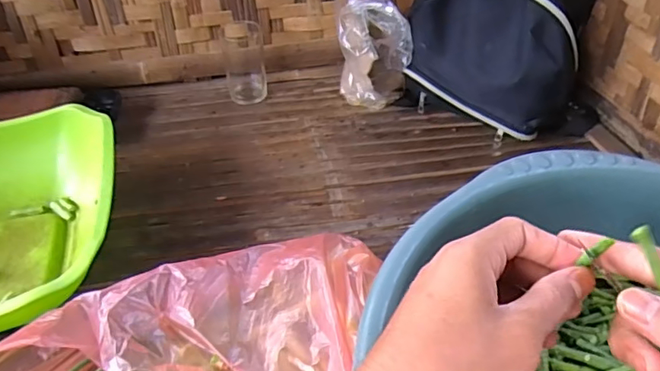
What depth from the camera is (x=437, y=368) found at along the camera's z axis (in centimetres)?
19.9

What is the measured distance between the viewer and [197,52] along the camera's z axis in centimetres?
81.2

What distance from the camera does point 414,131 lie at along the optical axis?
736 millimetres

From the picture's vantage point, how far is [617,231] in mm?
395

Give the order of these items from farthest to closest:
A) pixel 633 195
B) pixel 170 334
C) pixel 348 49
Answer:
pixel 348 49 > pixel 633 195 > pixel 170 334

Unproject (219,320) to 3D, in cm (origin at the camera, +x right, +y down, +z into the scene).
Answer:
(-7.0, 8.6, 32.8)

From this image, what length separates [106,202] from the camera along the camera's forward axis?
47.9cm

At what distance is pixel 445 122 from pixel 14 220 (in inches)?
22.16

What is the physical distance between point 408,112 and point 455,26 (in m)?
0.166

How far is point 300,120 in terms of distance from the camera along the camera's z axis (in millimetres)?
749

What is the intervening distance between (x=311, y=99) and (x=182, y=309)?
0.519 metres

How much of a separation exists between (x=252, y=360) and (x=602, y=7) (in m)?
0.649

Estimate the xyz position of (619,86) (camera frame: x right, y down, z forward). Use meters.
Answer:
(0.375, -0.129, 0.669)

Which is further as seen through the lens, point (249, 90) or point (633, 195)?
point (249, 90)

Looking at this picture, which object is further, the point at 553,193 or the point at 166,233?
the point at 166,233

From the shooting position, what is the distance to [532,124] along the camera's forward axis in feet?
2.146

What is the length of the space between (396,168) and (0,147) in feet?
1.517

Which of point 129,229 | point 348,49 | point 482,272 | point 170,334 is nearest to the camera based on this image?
point 482,272

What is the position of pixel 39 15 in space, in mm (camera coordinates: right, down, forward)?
(-422, -247, 751)

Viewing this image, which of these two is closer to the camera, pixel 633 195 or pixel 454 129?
pixel 633 195

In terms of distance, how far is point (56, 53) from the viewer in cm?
77.6

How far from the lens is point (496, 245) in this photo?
24.7 cm

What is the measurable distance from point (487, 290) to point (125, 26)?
2.388ft
